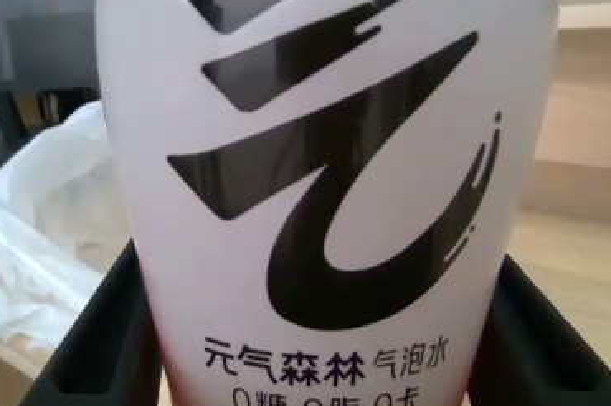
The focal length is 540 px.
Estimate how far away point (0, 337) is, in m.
0.42
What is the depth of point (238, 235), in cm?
6.9
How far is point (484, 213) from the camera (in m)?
0.07
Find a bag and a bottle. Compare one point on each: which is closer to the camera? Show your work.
Bag: at (52, 218), depth ≈ 54.1 cm
Bottle: at (327, 81), depth ≈ 5.8 cm
Compare the depths: 5.8 < 54.1
Closer: bottle
